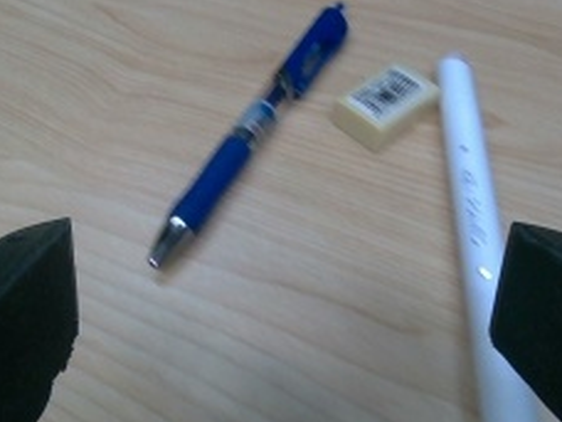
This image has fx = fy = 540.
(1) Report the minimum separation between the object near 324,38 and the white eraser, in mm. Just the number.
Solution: 15
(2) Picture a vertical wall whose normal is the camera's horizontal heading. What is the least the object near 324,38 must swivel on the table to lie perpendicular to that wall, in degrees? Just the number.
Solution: 27
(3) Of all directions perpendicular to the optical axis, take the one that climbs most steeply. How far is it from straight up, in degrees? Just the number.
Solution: 53
